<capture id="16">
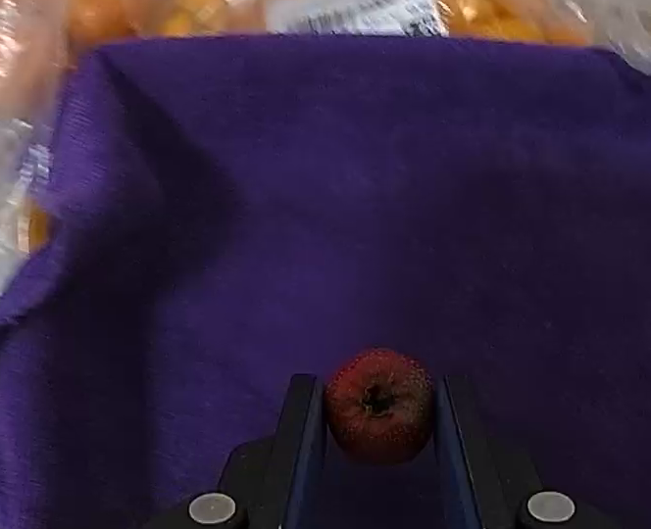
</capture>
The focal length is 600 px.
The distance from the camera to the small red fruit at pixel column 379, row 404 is 11.2 cm.
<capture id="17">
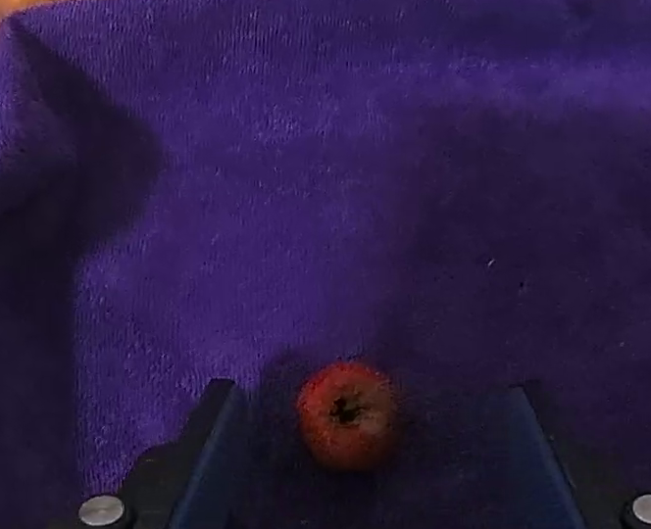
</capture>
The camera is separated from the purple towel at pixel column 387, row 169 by 16.9 cm.
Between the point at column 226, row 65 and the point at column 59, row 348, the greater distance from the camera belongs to the point at column 226, row 65.
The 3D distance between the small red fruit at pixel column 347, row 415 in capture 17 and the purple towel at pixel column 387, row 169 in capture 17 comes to 7.7 cm.
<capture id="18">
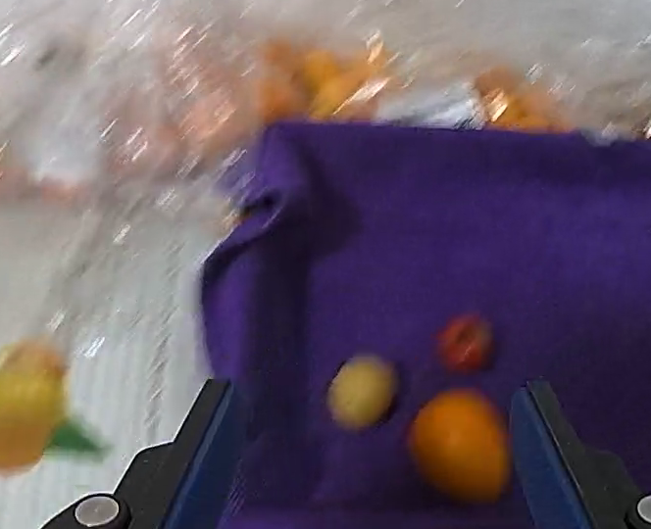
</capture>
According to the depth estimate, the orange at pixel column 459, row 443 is 19.6 cm from the camera.
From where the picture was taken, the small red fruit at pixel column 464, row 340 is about 23.5 cm away.
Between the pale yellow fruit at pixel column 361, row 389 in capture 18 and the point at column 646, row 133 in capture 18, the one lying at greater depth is the point at column 646, row 133 in capture 18.
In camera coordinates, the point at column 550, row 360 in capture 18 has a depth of 24.7 cm.
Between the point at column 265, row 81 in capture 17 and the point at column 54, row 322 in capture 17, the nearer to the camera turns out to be the point at column 54, row 322 in capture 17.
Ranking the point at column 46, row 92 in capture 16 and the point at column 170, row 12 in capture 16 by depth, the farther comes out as the point at column 170, row 12 in capture 16.
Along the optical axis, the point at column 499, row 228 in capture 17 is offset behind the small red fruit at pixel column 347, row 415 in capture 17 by 4.1 cm.
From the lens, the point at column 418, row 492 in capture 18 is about 20.8 cm away.
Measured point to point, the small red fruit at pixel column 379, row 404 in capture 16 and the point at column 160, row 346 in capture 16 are 7.0 cm apart.
